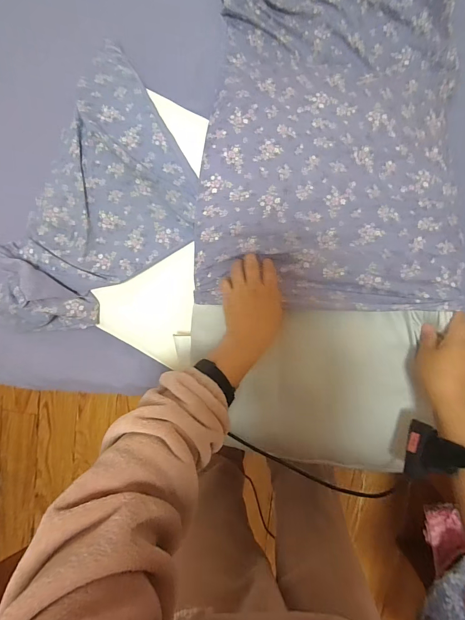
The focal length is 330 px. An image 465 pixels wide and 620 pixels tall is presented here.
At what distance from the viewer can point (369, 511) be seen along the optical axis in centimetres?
119.4

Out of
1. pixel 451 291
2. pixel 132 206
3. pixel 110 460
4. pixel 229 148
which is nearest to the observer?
pixel 110 460

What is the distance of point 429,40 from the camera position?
54.4cm

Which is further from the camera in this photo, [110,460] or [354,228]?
[354,228]

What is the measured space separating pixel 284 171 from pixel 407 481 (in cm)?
114.9

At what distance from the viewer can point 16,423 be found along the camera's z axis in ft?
4.20

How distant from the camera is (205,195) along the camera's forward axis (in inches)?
19.82

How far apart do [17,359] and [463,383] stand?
78.2 centimetres

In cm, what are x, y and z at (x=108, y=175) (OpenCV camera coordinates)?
(-21.6, -23.6, 55.8)

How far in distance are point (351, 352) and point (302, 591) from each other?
1.140 feet

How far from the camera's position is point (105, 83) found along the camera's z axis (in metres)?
0.55

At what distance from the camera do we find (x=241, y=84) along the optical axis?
53.2 cm

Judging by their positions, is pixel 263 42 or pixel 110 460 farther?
pixel 263 42

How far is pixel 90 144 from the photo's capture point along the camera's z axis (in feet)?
1.81

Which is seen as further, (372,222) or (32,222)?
(32,222)

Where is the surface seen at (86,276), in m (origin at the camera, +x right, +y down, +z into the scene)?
(-0.254, -0.060, 0.569)

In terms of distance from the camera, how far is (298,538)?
2.056 feet

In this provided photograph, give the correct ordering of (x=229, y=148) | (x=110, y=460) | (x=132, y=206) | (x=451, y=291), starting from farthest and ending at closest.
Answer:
(x=132, y=206) > (x=229, y=148) > (x=451, y=291) > (x=110, y=460)

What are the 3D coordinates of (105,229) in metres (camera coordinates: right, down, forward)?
(-0.225, -0.145, 0.574)

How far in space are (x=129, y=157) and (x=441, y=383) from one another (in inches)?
22.47

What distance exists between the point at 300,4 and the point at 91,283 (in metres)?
0.65

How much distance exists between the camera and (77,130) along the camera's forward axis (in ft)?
1.83

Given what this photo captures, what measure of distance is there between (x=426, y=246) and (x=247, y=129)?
0.33m
